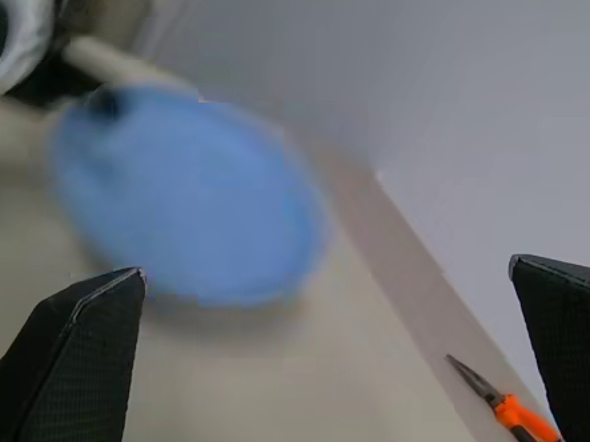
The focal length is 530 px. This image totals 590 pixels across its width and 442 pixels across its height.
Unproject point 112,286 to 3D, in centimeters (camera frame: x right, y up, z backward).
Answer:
(-3.0, -1.1, -8.4)

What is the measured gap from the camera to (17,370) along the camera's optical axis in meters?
0.061

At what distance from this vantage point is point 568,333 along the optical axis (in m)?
0.083

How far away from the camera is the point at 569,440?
0.084 m

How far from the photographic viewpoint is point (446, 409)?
1.492 ft

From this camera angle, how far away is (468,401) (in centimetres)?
48.7

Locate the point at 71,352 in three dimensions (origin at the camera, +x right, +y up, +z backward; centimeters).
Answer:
(-2.9, -1.7, -6.7)

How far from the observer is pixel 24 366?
62mm

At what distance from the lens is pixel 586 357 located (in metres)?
0.078

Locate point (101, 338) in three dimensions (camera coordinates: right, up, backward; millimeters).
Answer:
(-29, -18, -78)

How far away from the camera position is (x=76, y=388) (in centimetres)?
6.8

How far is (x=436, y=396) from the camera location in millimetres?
462
